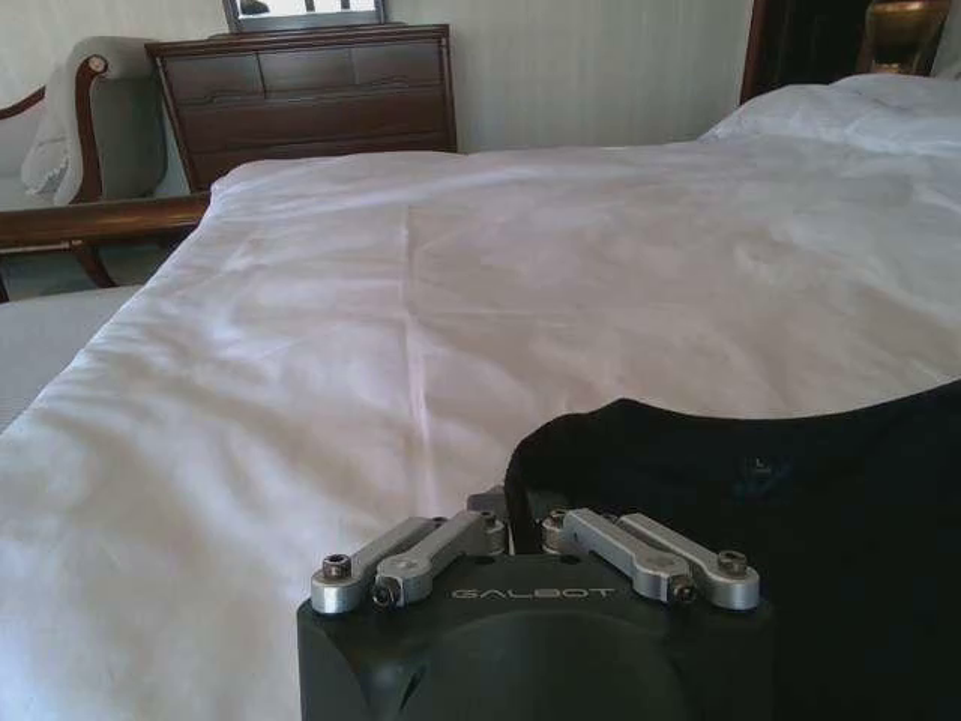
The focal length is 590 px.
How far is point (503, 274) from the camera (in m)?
0.554
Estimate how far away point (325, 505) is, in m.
0.294
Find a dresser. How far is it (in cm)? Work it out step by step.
Position in the image: (335, 90)
Edge pixels: (172, 118), (451, 87)
Size in the image = sqrt((451 - 172)**2 + (118 - 87)**2) = 281 px
True size ~ 112.9 cm
Distance from the camera = focal length * true size / size in the image = 590 * 112.9 / 281 = 237.0 cm
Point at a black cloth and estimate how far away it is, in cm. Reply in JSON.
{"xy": [838, 503], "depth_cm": 26.2}
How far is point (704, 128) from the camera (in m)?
3.126
